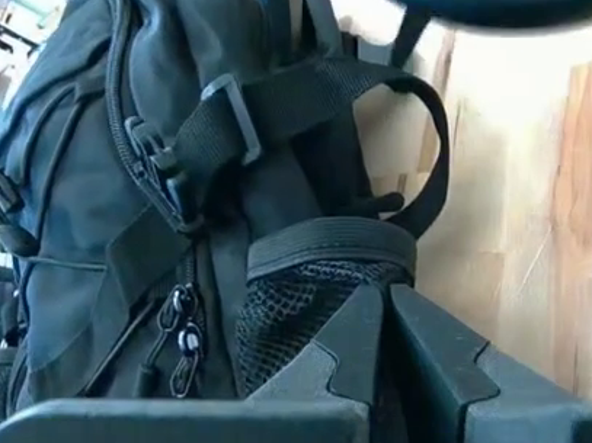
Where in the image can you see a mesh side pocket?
(335, 249)

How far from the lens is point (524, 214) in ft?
0.657

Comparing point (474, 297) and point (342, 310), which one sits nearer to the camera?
point (342, 310)

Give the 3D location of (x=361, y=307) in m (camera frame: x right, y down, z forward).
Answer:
(0.012, 0.016, 0.087)

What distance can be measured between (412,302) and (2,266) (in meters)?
3.402

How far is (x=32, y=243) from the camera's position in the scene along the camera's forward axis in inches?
9.56

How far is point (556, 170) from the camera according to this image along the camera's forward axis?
19.6 centimetres

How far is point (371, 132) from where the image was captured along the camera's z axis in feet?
0.930

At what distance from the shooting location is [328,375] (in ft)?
0.205

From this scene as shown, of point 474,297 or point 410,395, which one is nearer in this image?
point 410,395

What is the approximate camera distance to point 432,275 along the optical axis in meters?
0.224

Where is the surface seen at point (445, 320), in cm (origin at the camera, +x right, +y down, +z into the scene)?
(2.6, 1.7, 8.0)

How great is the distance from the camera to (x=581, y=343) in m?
0.168

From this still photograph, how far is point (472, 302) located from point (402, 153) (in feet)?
0.314

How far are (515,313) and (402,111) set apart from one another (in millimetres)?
135

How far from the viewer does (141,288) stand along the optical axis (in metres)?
0.194

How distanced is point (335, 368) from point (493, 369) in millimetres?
22

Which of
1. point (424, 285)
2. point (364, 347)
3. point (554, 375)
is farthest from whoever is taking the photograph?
point (424, 285)
